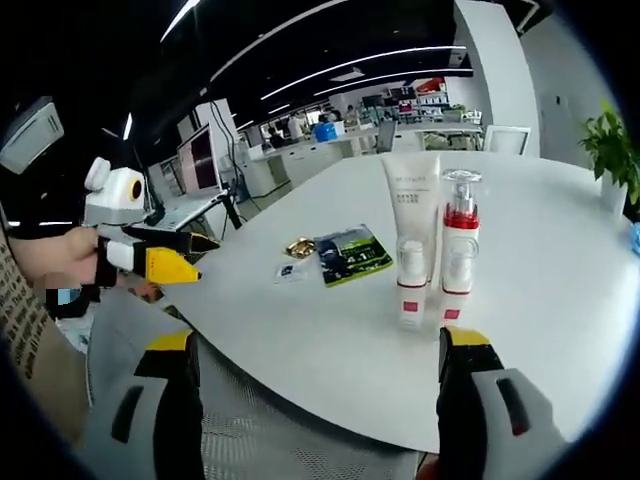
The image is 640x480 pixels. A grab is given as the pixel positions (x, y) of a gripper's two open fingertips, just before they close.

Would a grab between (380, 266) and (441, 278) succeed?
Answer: Yes

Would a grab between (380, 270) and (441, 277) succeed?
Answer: Yes

